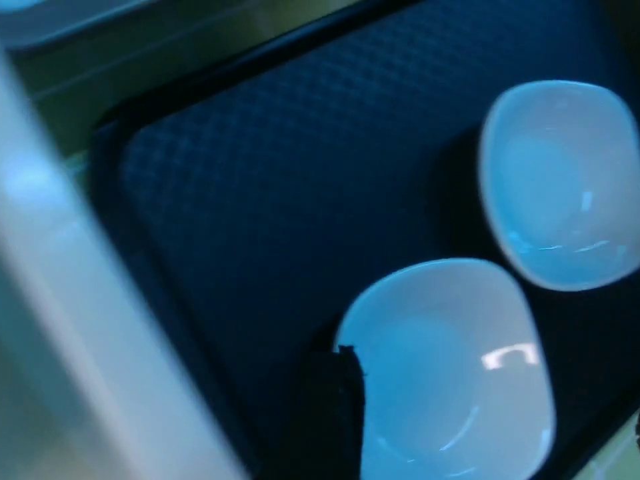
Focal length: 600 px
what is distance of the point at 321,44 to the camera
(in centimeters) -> That's 34 centimeters.
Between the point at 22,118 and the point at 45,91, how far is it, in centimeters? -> About 15 centimeters.
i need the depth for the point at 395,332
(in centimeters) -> Close to 32 centimeters.
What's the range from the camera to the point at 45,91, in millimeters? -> It's roughly 275 millimeters from the lens.
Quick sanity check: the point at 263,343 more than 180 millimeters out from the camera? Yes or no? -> Yes
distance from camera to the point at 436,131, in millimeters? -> About 362 millimeters from the camera.
